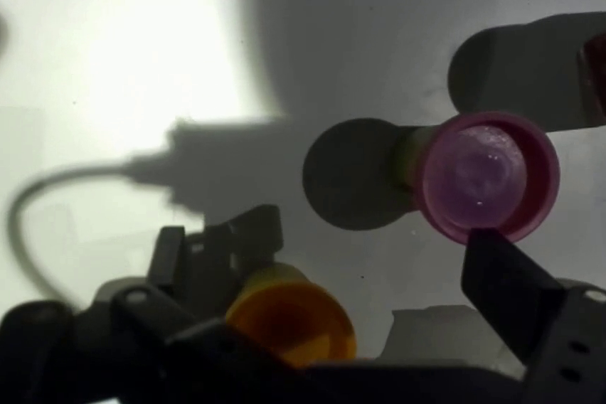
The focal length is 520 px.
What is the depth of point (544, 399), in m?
0.08
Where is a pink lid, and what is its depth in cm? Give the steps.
Location: (486, 176)
Edges: (414, 180), (559, 174)
Size in pixels = sqrt((559 - 414)^2 + (180 - 174)^2) = 145 px
Actual size ≈ 5.1 cm
Depth = focal length * actual size / size in pixels = 520 * 5.1 / 145 = 18.3 cm
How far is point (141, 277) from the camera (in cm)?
24.7
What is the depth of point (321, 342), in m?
0.19
